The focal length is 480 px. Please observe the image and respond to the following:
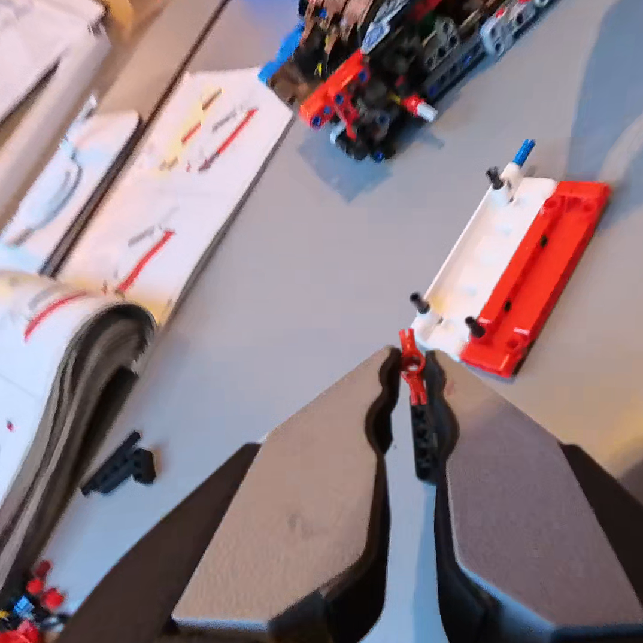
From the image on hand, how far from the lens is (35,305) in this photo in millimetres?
359

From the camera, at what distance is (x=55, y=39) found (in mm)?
507

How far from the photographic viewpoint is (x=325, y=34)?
29.0 centimetres

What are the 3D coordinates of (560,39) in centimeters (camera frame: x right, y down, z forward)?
(12.8, -14.4, 25.8)

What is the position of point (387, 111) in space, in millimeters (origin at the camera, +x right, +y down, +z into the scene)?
(42, -115, 292)

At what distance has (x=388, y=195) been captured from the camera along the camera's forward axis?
0.914 ft

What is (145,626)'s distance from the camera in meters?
0.06

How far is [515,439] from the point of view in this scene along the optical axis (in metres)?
0.09

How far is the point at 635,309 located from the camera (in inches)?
6.24

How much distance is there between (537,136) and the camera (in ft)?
0.76

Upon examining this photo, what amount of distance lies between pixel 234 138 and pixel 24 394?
23.7cm

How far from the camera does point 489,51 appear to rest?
0.28m

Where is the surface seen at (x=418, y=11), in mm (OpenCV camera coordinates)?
(53, -151, 263)
